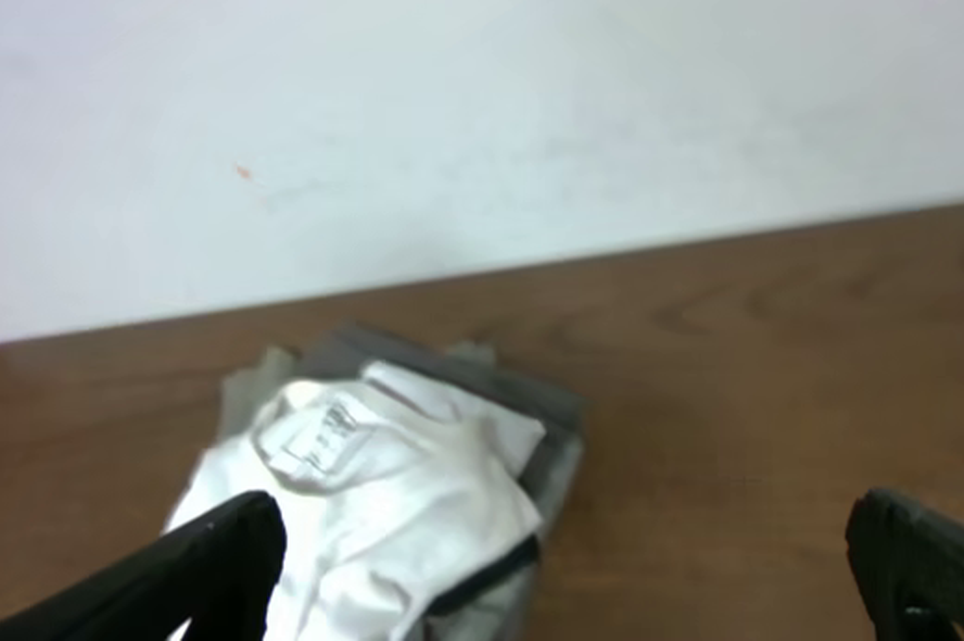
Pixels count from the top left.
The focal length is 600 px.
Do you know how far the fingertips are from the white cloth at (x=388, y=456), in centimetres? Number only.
30.8

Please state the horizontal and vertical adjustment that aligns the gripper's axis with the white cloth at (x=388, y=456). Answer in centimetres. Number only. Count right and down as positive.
-11.2, 17.7

